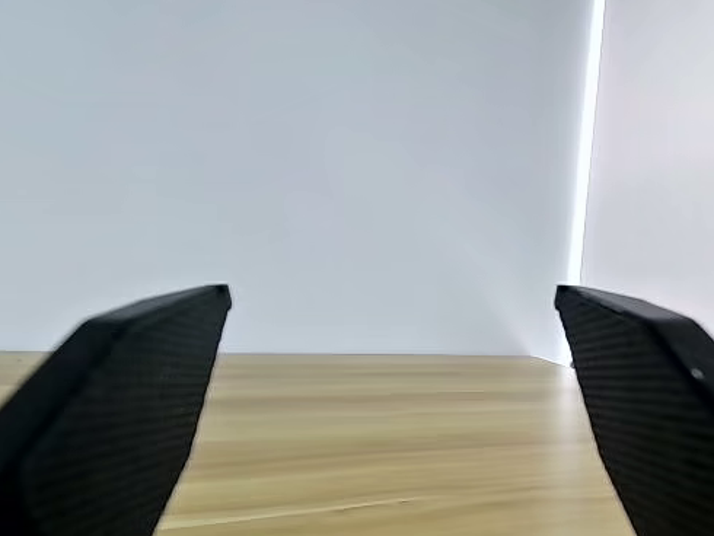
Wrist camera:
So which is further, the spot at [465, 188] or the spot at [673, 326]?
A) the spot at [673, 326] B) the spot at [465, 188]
B

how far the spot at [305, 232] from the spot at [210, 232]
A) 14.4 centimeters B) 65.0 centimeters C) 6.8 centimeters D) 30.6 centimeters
A

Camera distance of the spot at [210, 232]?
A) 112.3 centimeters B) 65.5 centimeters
B

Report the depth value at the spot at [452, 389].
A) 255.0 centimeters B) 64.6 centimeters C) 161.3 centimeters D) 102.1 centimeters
B

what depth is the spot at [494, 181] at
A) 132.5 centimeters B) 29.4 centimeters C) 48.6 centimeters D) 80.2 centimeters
D

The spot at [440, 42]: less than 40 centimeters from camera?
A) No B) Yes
A

